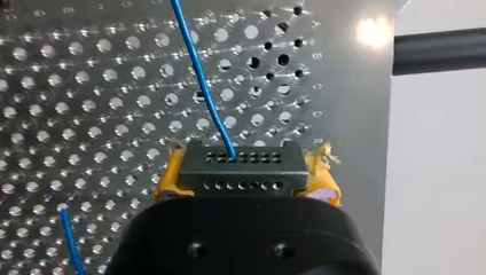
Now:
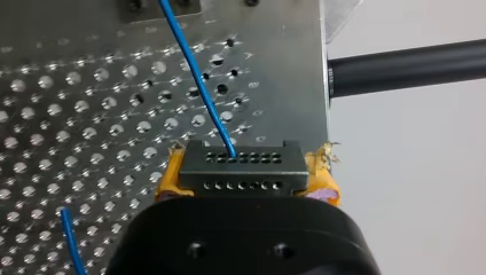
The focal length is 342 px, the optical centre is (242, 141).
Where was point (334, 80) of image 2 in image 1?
[395, 58]
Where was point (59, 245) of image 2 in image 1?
[101, 217]
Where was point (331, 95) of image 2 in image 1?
[392, 74]
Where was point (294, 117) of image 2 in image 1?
[356, 93]
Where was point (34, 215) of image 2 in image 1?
[79, 185]
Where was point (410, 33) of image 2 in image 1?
[479, 12]
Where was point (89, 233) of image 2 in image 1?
[134, 205]
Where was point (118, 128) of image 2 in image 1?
[172, 97]
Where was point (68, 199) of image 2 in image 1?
[115, 169]
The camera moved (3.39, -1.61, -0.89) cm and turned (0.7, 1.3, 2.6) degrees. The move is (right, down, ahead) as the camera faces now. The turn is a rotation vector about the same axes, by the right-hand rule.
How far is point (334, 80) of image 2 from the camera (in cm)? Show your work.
In image 1: (395, 58)
Lens distortion: small
Without the rotation = (395, 58) rotated by (-0.7, -1.3, -2.6) degrees = (382, 57)
Shift in x = 382 − 334 = 48 px
Pixels from centre = 382 − 242 = 140 px
Depth = (focal length × move right − pixels from centre × move ahead) ÷ shift = (342 × 3.39 − 140 × (-0.89)) ÷ 48 = (1159.38 − (-124.6)) ÷ 48 = 1283.98 ÷ 48 = 26.7 cm
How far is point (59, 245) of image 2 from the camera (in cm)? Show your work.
In image 1: (101, 217)
Lens distortion: small
Without the rotation = (101, 217) rotated by (-0.7, -1.3, -2.6) degrees = (95, 229)
Shift in x = 95 − 59 = 36 px
Pixels from centre = 95 − 242 = -147 px
Depth = (focal length × move right − pixels from centre × move ahead) ÷ shift = (342 × 3.39 − (-147) × (-0.89)) ÷ 36 = (1159.38 − 130.83) ÷ 36 = 1028.55 ÷ 36 = 28.6 cm
